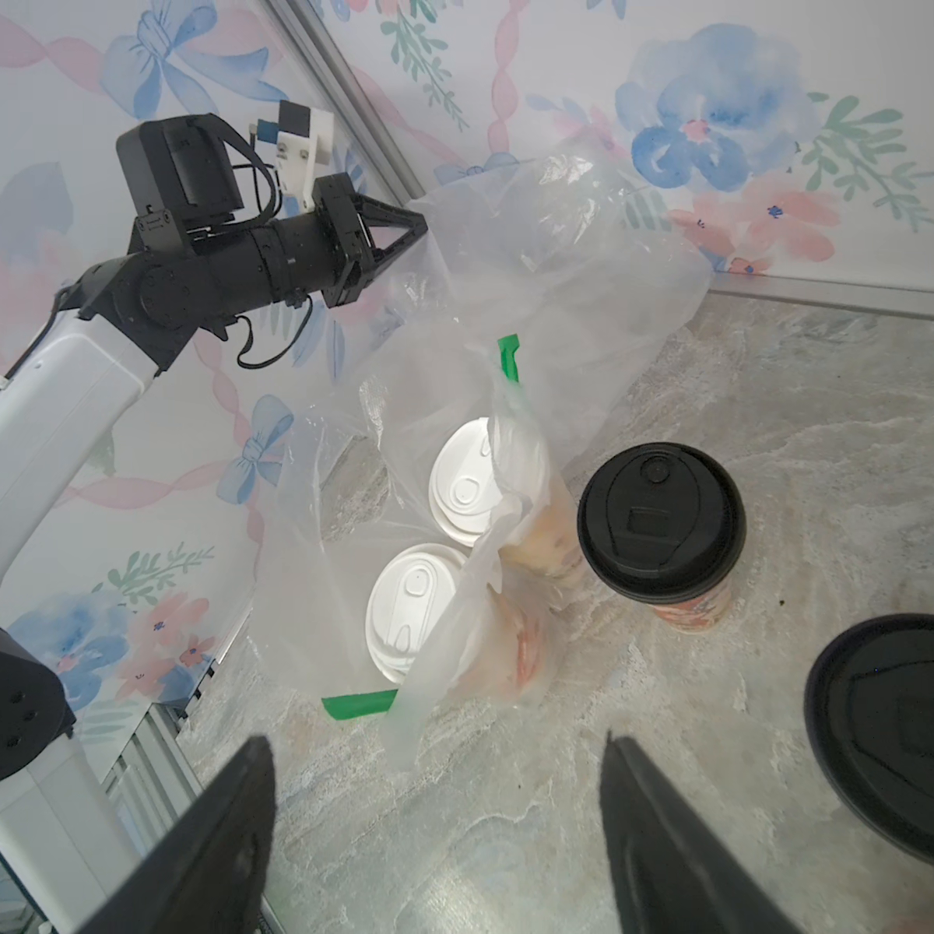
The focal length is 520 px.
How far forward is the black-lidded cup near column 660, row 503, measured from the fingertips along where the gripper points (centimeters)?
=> Close to 19.1 cm.
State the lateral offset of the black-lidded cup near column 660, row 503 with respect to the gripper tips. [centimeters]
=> Estimate: 11.6 cm right.
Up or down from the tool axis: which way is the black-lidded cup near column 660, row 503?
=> It's down in the gripper's frame.
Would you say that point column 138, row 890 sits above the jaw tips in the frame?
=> No.
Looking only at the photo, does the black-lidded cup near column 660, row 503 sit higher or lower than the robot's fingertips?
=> In the photo, the black-lidded cup near column 660, row 503 appears higher than the robot's fingertips.
